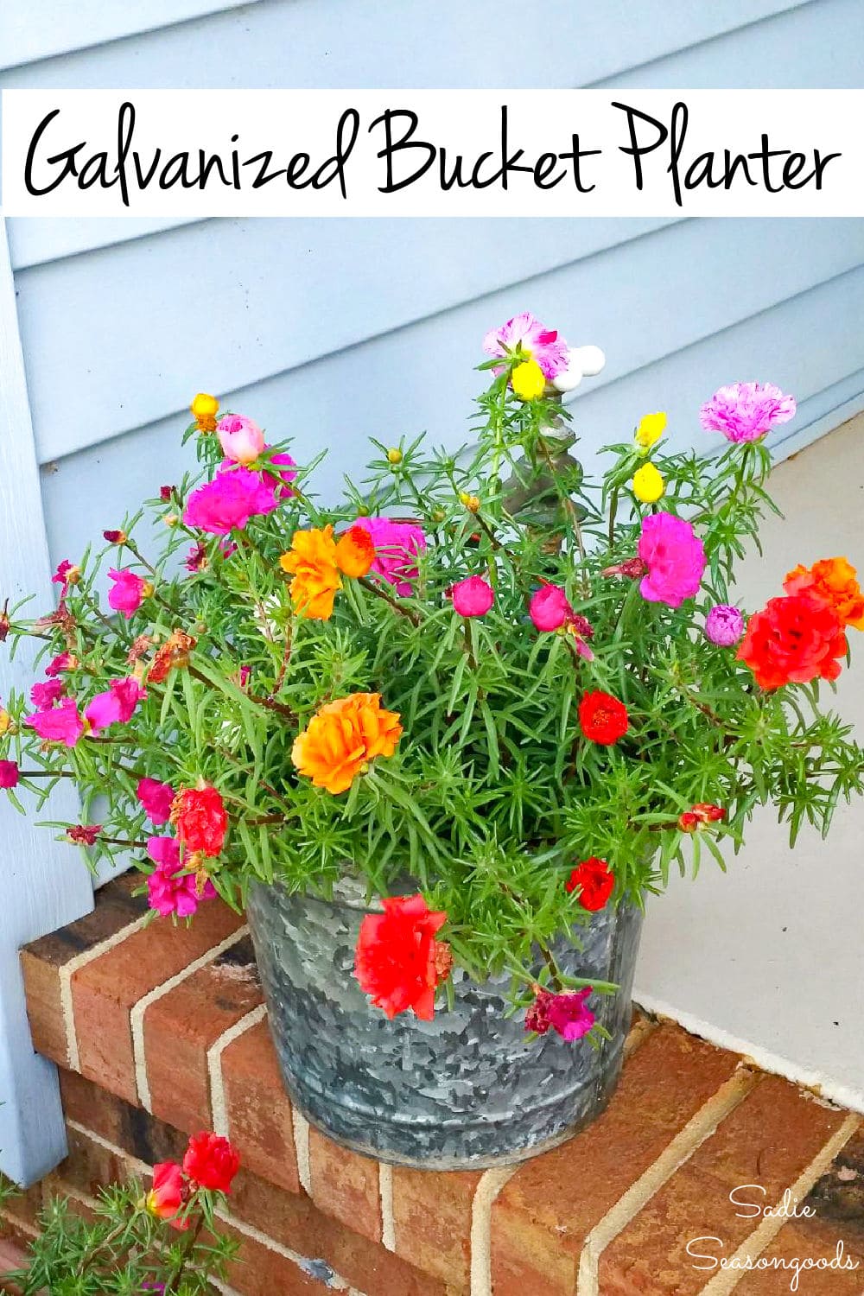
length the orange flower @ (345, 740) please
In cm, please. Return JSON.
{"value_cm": 5.5}
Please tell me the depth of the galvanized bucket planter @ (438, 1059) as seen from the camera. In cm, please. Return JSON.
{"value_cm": 128.4}
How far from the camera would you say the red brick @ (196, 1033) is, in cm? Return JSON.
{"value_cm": 148.1}
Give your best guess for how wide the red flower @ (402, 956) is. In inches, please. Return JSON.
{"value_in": 1.9}
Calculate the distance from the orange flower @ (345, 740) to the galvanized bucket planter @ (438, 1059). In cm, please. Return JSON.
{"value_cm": 28.2}
